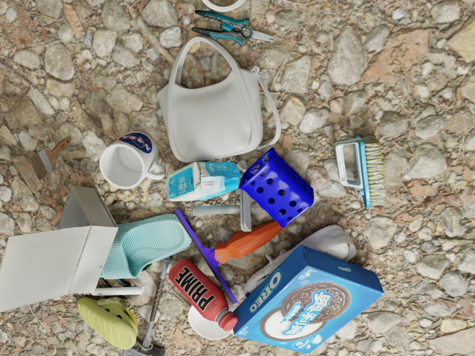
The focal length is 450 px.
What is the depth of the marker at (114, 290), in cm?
105.0
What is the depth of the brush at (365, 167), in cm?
82.0
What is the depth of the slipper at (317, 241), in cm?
90.7
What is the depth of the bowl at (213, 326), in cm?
100.7
